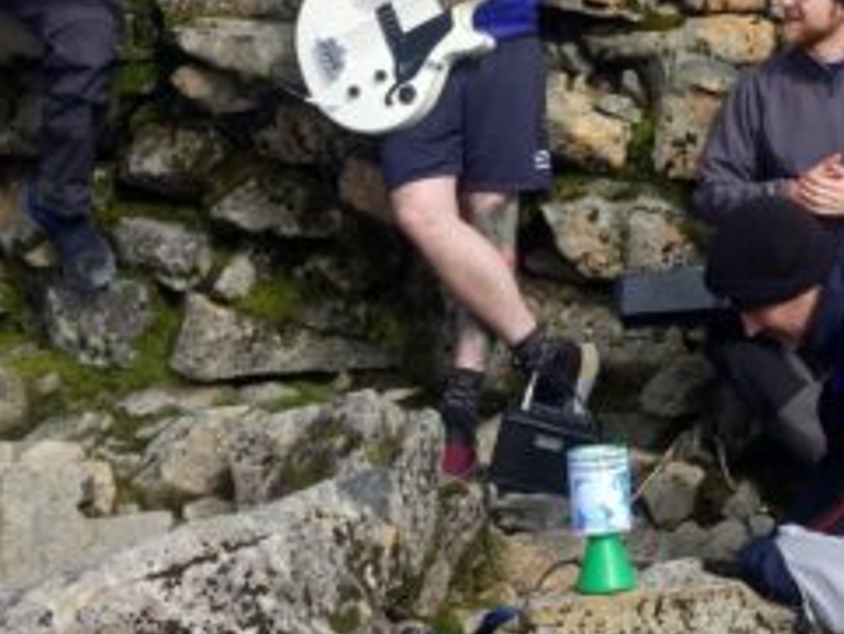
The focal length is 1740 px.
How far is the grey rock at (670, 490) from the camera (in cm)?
760.5
